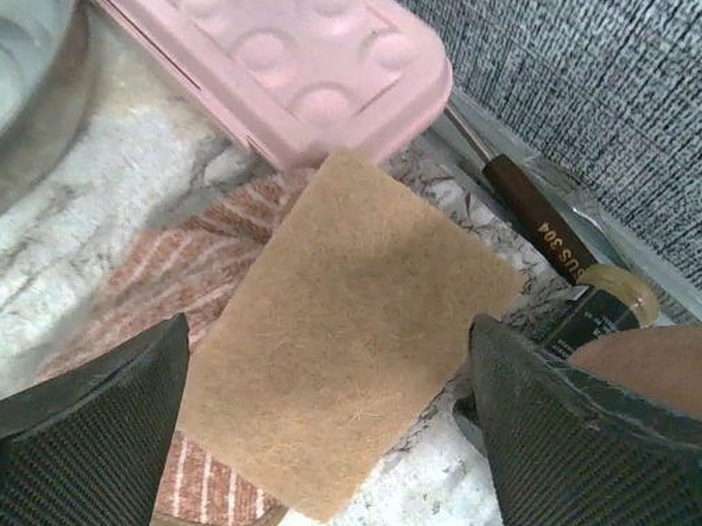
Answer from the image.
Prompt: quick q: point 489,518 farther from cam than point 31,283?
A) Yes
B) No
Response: B

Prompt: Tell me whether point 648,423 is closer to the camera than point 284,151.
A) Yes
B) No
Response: A

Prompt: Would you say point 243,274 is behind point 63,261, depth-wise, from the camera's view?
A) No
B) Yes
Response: A

